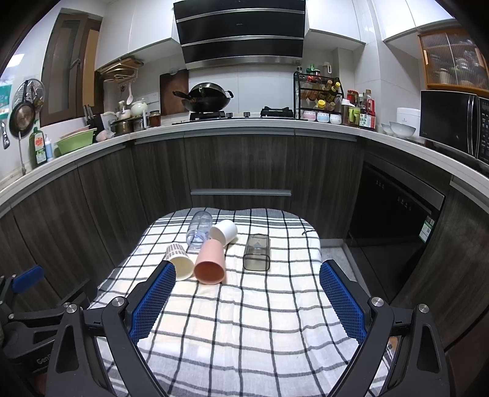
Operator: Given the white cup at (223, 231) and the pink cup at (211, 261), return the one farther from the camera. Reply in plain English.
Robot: Depth comparison of the white cup at (223, 231) and the pink cup at (211, 261): the farther is the white cup.
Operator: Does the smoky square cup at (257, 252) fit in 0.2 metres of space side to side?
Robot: Yes
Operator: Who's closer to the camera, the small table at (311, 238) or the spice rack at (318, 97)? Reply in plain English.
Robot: Of the small table at (311, 238) and the spice rack at (318, 97), the one in front from the camera's view is the small table.
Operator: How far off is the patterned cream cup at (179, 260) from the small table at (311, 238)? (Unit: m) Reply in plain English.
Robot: The distance from the small table at (311, 238) to the patterned cream cup at (179, 260) is 0.400 metres.
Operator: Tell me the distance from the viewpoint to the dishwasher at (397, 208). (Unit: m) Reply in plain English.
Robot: The dishwasher at (397, 208) appears at a camera distance of 0.594 metres.
